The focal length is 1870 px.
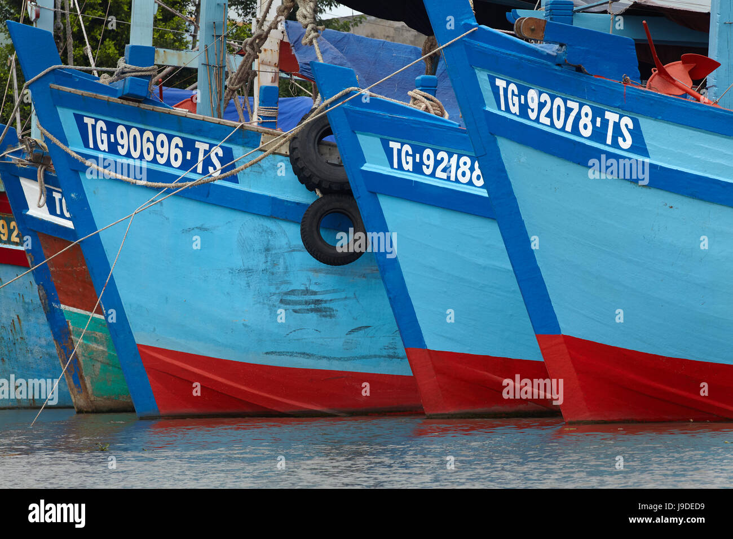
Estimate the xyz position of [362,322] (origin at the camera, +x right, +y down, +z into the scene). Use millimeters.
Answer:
(-42, 525, 18406)

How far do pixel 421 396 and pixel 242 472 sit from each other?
581 cm

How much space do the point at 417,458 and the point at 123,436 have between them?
4015 millimetres

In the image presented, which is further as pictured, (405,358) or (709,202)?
(405,358)

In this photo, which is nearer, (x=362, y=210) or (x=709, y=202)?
(x=709, y=202)

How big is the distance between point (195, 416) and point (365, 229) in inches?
107

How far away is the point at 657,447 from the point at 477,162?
3.73 meters

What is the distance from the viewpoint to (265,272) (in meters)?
18.1

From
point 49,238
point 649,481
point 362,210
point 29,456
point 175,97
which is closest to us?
point 649,481

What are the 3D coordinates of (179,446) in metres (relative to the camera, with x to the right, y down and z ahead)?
(-1.40, 1.33, 14.04)

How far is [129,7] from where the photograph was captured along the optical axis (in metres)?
42.7

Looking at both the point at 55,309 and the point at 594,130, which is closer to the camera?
the point at 594,130

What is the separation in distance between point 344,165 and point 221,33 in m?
5.78

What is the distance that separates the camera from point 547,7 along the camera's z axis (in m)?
14.1

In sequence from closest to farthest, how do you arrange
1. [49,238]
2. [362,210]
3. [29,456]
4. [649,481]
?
[649,481] → [29,456] → [362,210] → [49,238]

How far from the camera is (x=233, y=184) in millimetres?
17875

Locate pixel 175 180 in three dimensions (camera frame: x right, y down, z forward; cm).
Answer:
(-183, -85, 1787)

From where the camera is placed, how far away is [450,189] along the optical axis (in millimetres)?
16609

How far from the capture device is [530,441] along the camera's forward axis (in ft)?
45.1

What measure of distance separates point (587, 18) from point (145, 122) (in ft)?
15.0

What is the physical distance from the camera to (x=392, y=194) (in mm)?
16703

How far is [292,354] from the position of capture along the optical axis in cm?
1825

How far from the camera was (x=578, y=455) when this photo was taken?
12.0 m
